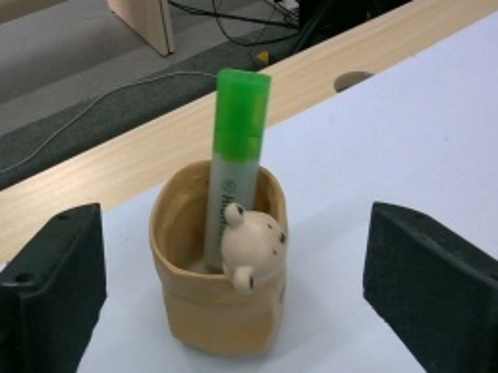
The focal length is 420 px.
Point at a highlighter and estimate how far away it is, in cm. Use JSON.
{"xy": [242, 101], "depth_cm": 18.8}
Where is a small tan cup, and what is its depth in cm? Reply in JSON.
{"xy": [224, 321], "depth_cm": 20.2}
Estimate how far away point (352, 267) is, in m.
0.277
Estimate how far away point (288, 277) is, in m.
0.274
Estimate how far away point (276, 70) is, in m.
0.447
